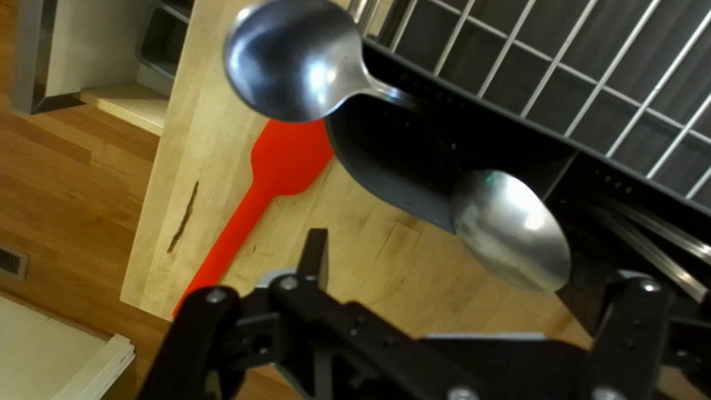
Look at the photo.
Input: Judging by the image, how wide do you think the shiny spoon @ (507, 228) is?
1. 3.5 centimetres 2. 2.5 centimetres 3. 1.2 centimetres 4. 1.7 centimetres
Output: 1
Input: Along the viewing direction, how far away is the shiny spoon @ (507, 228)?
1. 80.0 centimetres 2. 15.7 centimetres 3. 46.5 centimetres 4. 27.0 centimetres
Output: 2
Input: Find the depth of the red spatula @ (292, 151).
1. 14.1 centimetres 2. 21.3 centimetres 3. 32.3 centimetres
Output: 3
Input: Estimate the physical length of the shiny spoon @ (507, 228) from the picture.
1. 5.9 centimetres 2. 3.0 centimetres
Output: 1
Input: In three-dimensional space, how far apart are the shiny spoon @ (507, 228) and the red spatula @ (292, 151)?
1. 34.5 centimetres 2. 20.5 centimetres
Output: 2
